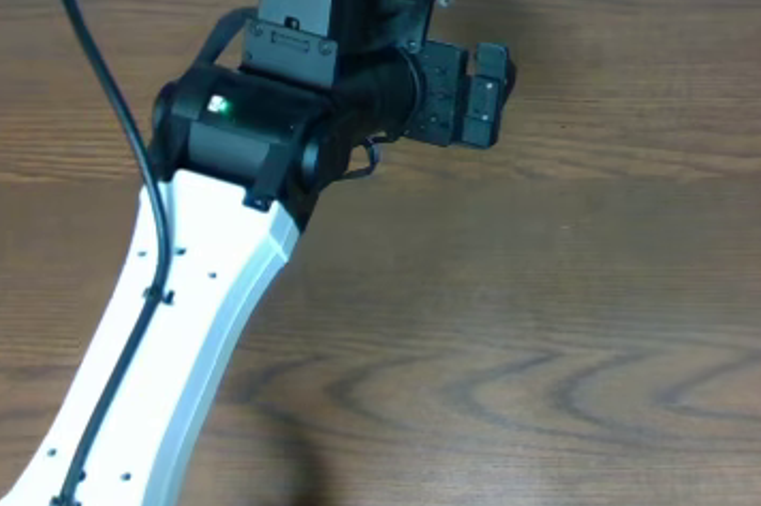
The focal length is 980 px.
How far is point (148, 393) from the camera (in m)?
0.417
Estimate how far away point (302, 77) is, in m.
0.499
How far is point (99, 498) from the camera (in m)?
0.402
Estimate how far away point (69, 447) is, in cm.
41.0
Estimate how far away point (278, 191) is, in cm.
44.5
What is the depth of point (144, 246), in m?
0.438
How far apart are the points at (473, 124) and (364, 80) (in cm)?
9.9
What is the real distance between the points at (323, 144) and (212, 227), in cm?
6.6
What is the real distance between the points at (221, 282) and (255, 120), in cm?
7.8
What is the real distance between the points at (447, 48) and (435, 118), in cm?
4.5
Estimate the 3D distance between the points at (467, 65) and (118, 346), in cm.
27.8
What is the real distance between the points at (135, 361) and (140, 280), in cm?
3.7
